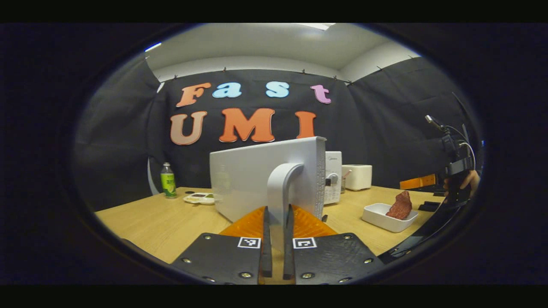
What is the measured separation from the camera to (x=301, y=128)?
34.18 inches

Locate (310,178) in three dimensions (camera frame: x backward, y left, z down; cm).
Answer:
(-13.2, -3.6, 2.5)

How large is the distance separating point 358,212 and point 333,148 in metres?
0.586

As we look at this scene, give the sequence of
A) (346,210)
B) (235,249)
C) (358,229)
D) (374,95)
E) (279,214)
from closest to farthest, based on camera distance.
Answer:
(235,249), (279,214), (358,229), (346,210), (374,95)

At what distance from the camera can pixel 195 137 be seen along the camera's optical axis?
0.829m

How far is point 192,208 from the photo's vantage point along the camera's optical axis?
1.363 ft

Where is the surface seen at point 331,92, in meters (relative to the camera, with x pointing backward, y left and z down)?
(-0.886, -0.444, -0.564)

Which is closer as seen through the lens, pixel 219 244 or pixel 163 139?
pixel 219 244

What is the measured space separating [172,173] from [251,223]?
1.930ft

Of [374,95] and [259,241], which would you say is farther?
[374,95]

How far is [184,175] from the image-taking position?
2.669ft

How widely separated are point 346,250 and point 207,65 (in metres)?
1.672

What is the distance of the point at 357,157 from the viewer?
799mm

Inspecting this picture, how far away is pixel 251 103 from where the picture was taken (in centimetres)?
91.3

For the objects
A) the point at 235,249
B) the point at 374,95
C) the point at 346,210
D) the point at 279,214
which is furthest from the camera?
the point at 374,95

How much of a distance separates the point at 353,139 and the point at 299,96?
1.689 ft

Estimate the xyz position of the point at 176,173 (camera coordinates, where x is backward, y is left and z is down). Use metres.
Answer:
(-0.807, 0.711, 0.142)

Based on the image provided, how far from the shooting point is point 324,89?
2.917ft

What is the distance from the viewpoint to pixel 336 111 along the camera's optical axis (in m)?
0.860

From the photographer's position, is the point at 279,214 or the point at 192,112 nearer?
the point at 279,214

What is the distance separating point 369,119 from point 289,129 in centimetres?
61.5

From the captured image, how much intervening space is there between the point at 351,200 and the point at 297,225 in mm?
461

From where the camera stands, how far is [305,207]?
13.4 centimetres
